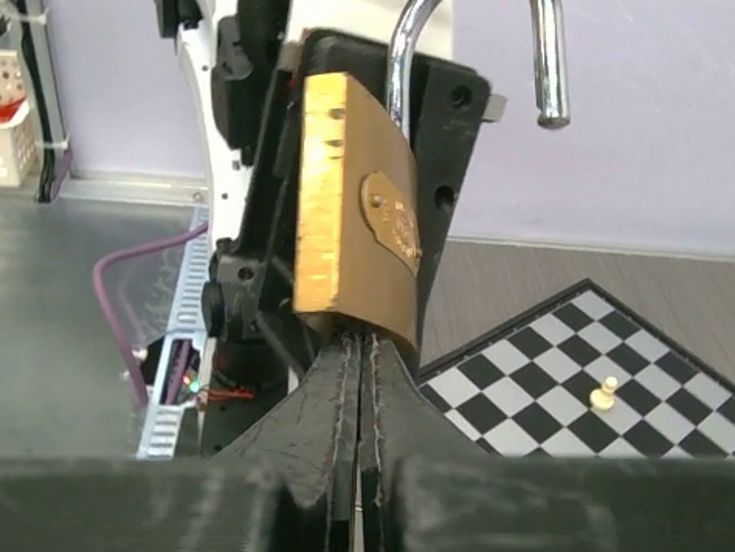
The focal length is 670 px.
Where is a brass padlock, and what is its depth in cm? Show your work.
Pixel: (358, 238)
Opposite edges: (355, 320), (366, 89)
Span in the image = √((366 - 355)² + (320 - 89)²) = 231 px
Physical span ≈ 4.8 cm
Depth = focal length × physical span / span in the image = 670 × 4.8 / 231 = 13.9 cm
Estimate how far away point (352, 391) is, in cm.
10.8
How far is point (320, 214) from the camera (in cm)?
13.5
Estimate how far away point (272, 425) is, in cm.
9.3
